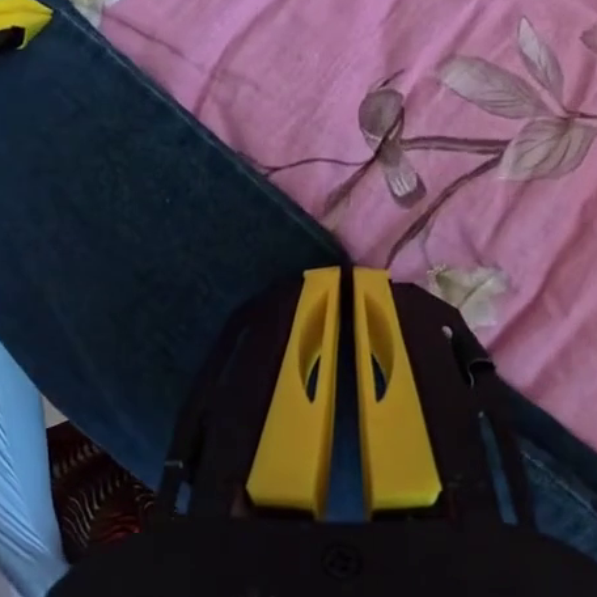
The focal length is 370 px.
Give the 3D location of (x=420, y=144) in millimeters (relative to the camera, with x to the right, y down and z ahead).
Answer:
(65, -84, 181)

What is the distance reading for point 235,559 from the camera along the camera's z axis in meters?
0.049

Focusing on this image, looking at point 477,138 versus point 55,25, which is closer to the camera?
point 477,138

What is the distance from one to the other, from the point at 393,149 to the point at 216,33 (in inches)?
5.70

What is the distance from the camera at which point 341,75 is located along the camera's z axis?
187 millimetres

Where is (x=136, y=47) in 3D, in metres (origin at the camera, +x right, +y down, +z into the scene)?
(-0.125, -0.180, 0.220)

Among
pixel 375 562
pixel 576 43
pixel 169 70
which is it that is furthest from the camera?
pixel 169 70

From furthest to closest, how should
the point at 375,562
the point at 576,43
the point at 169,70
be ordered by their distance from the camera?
the point at 169,70, the point at 576,43, the point at 375,562

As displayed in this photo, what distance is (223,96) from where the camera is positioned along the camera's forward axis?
20.8cm

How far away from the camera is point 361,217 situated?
0.644ft

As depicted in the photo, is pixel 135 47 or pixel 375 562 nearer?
pixel 375 562

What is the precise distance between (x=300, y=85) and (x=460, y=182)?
108 mm

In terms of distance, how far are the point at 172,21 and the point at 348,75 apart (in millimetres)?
141

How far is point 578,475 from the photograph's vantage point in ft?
0.567

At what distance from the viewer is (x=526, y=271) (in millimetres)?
173

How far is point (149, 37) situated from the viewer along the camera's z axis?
0.216m

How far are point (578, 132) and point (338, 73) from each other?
0.144 metres

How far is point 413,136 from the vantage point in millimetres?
182

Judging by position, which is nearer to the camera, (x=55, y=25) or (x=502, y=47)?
(x=502, y=47)

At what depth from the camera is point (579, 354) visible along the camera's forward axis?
16.7cm

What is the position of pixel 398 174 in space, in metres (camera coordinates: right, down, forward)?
(0.054, -0.067, 0.187)

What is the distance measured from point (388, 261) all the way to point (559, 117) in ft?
0.435

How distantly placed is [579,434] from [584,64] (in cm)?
22.7
